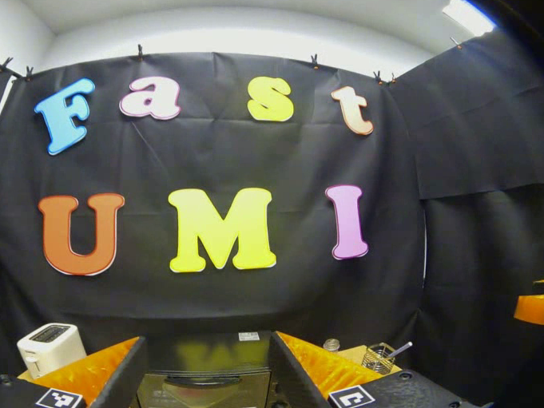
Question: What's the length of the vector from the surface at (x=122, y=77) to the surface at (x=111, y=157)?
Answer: around 40.3cm

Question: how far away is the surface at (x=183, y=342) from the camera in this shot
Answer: around 45.4cm

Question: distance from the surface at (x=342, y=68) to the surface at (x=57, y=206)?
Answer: around 138.4cm

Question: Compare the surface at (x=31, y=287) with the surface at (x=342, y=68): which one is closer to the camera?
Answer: the surface at (x=31, y=287)

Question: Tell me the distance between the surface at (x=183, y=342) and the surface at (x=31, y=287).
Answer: around 56.4cm

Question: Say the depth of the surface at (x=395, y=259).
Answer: around 91.0cm

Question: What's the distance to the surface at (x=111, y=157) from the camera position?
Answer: around 70.3cm

